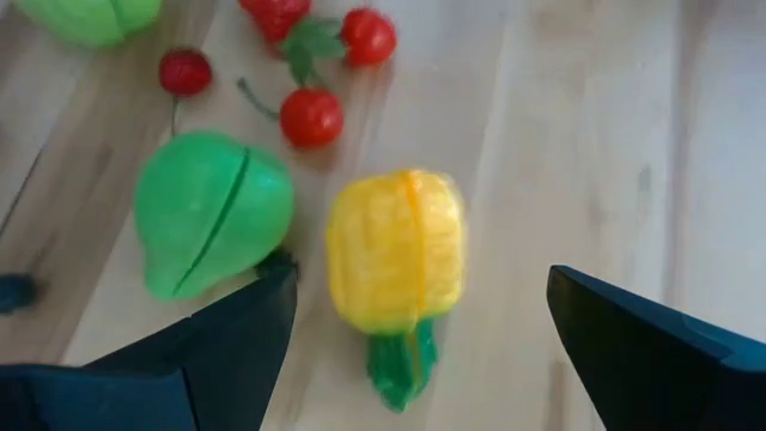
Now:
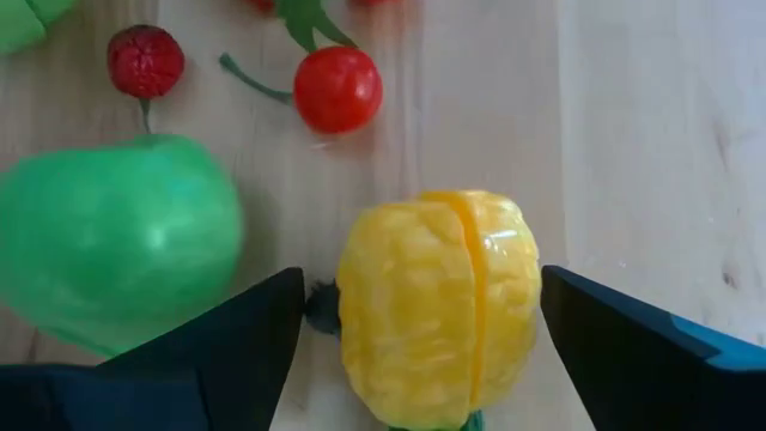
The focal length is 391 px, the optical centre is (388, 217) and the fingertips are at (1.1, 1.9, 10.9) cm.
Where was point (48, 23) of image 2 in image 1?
[129, 36]
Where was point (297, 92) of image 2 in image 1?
[282, 115]
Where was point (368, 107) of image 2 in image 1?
[330, 133]
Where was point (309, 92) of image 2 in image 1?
[291, 116]
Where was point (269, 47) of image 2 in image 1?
[276, 80]
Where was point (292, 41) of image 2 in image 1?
[290, 80]
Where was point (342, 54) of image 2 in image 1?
[319, 95]
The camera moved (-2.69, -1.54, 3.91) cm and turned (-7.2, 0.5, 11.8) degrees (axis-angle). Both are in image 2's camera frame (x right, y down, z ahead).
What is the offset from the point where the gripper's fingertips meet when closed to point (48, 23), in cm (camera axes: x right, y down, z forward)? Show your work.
In image 1: (129, 36)
Lens distortion: small, but the shift is too small to rely on once the turn is undone
Depth by eye ~ 11.6 cm
Right of the camera = (x - centre x) * depth / focal length = (48 - 388) * 11.6 / 391 = -10.1 cm
Down from the camera = (y - centre y) * depth / focal length = (23 - 217) * 11.6 / 391 = -5.8 cm
Offset = (right, down, depth) - fingertips = (-10.1, -5.8, 11.6) - (1.1, 1.9, 10.9) = (-11.2, -7.7, 0.7) cm
If I closed now, would that point be between the fingertips? no
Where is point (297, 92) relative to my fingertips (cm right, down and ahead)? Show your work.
In image 1: (282, 115)
Lens distortion: small
Without the rotation = (282, 115) rotated by (7.2, -0.5, -11.8) degrees = (250, 86)
Disparity in x = 250 - 297 = -47 px
Pixels from centre = 250 - 388 = -138 px
Depth = (focal length * move right - pixels from centre * move ahead) / disparity = (391 * (-2.69) - (-138) * 3.91) / (-47) = (-1051.79 - (-539.58)) / (-47) = -512.21 / (-47) = 10.9 cm
Right of the camera = (x - centre x) * depth / focal length = (297 - 388) * 10.9 / 391 = -2.5 cm
Down from the camera = (y - centre y) * depth / focal length = (92 - 217) * 10.9 / 391 = -3.5 cm
Offset = (right, down, depth) - fingertips = (-2.5, -3.5, 10.9) - (1.1, 1.9, 10.9) = (-3.6, -5.4, 0.0) cm
If I closed now, would that point be between the fingertips? no
